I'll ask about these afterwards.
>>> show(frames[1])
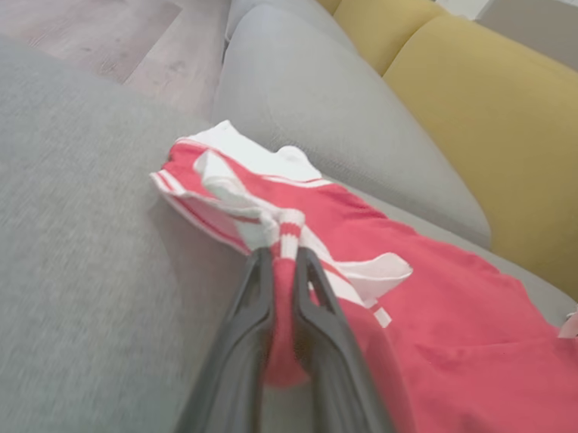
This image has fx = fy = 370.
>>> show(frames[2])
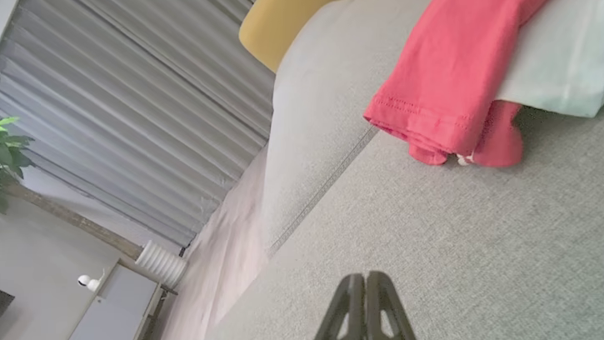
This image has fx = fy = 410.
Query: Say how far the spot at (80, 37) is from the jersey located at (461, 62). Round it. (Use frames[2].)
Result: about 401 cm
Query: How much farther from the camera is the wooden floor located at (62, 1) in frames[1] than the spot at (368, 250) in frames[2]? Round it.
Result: 103 cm
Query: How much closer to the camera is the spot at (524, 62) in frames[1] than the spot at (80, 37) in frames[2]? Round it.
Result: 272 cm
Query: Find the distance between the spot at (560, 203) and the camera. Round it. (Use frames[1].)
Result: about 71 cm
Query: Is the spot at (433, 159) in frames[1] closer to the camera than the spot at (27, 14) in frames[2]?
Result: yep
